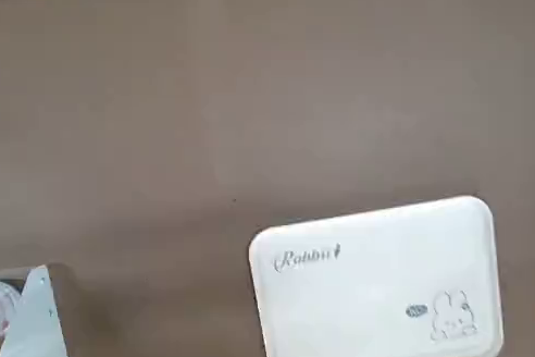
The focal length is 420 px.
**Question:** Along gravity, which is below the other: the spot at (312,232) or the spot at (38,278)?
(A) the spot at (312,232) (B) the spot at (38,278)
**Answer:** (A) the spot at (312,232)

